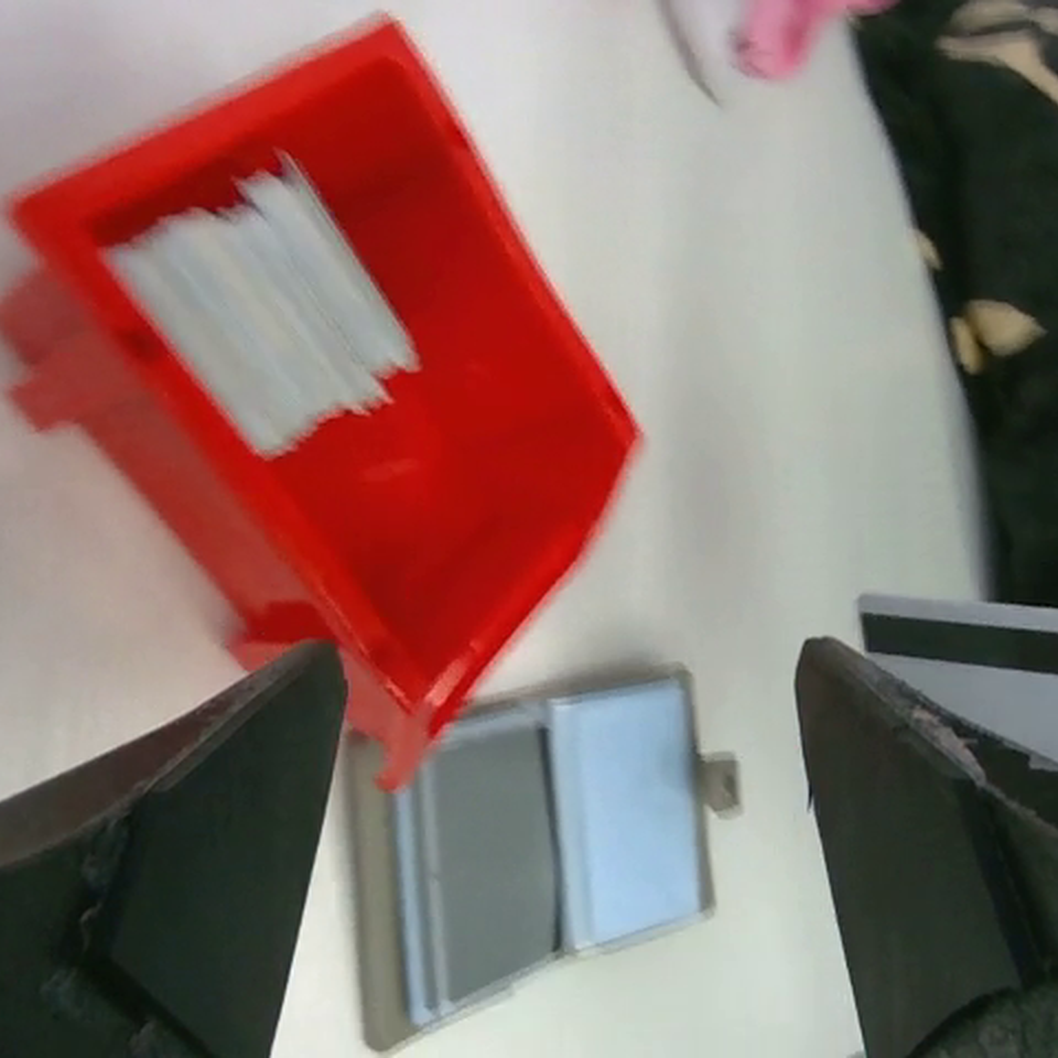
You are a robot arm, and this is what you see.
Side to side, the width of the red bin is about 12.7cm.
